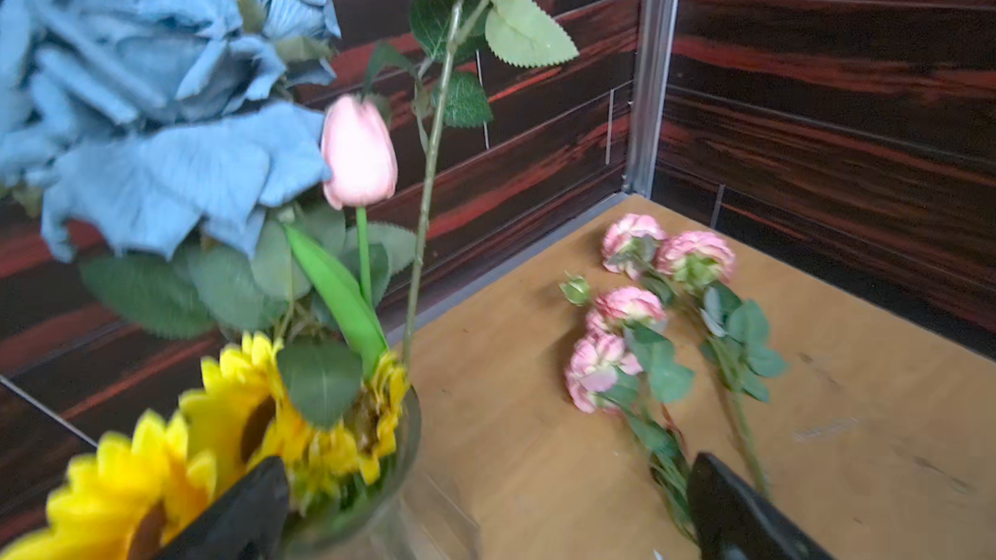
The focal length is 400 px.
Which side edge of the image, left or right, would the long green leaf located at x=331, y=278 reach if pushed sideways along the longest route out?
right
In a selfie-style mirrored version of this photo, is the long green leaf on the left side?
no
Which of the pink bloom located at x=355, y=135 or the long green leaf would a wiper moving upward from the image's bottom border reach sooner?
the long green leaf
